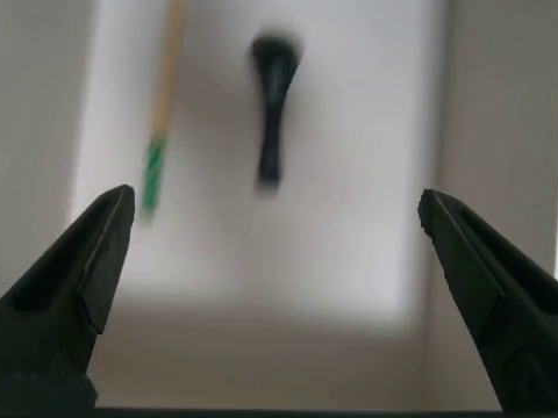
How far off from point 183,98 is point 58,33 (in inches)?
4.30

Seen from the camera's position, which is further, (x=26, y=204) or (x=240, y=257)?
(x=240, y=257)

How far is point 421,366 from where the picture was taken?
35.9 cm

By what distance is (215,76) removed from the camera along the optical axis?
347mm

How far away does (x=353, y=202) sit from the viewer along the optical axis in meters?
0.36

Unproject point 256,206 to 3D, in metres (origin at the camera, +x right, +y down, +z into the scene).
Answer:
(-0.021, -0.003, 0.355)

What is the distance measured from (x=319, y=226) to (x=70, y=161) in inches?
9.04

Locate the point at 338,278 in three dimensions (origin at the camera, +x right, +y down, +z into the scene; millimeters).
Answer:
(55, 64, 356)

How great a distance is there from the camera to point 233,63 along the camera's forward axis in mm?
347

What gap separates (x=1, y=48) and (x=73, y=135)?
0.340 feet

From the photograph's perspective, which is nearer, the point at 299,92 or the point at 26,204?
the point at 26,204

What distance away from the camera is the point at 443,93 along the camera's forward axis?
1.141 ft

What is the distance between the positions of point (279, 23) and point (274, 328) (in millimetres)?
279

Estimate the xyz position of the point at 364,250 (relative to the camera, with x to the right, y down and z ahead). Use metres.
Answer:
(0.079, 0.038, 0.359)

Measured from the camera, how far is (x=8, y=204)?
0.24 m

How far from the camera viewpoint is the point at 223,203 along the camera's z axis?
352 mm

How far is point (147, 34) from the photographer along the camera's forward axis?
0.33 metres

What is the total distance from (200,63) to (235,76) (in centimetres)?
3.4

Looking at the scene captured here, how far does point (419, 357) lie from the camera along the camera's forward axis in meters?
0.36

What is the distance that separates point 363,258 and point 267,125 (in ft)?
0.49
